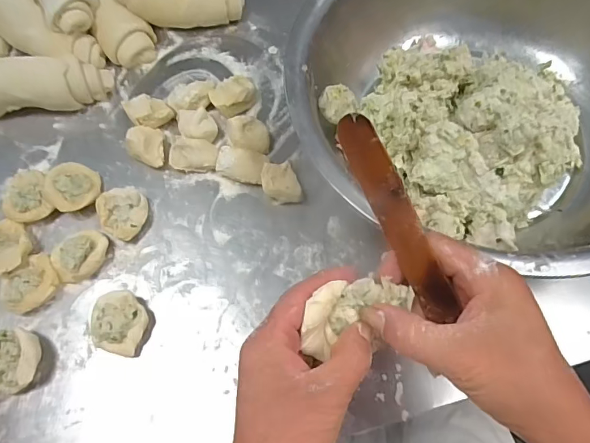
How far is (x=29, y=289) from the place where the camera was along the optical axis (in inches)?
16.53

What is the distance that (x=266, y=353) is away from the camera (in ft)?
0.858

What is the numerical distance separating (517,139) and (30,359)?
1.589 ft

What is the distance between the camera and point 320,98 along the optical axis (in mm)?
445

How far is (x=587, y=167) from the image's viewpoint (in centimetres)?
46.9

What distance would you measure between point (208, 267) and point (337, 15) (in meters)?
0.290

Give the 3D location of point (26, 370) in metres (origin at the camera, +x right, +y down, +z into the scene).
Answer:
(-0.238, 0.132, 0.391)

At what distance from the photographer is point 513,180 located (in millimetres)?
417

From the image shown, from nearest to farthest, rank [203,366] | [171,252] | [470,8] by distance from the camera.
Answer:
[203,366], [171,252], [470,8]

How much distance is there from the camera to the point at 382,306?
0.279m

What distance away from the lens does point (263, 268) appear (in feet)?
1.467

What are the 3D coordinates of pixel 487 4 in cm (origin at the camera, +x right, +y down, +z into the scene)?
(22.1, -24.8, 50.5)

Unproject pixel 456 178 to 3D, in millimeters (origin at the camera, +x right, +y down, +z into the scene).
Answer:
(158, -42, 431)

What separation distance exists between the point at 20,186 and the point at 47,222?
4.5 cm

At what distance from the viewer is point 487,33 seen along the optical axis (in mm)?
524

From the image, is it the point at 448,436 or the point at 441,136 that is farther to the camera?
the point at 448,436

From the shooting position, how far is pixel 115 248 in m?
0.453

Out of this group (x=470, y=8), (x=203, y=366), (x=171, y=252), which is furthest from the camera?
(x=470, y=8)

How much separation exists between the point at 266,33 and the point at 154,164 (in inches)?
8.84

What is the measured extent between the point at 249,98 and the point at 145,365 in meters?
0.304

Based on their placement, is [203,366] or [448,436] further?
[448,436]

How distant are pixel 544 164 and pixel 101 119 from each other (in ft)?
1.552
